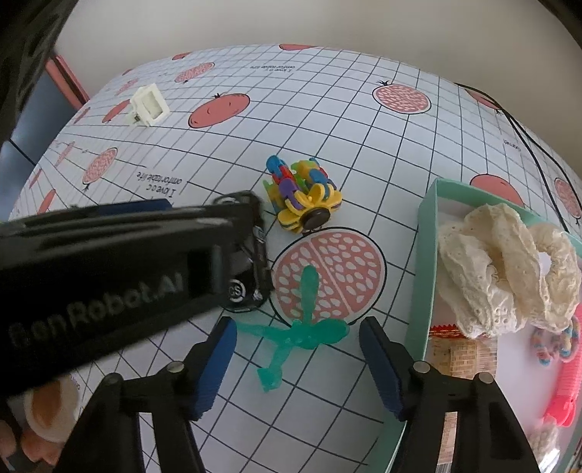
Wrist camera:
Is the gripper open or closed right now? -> Partly open
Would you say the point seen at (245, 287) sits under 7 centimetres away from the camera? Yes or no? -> No.
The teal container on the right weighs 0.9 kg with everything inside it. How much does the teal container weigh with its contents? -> 0.9 kg
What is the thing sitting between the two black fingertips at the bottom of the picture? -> It is a translucent teal plastic piece with several arms, a bit like a toy jack.
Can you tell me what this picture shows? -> A black robot gripper reaches over a white cloth with thin dark stripes and red spots, where a few small objects lie next to a teal container holding bunched fabric and other items.
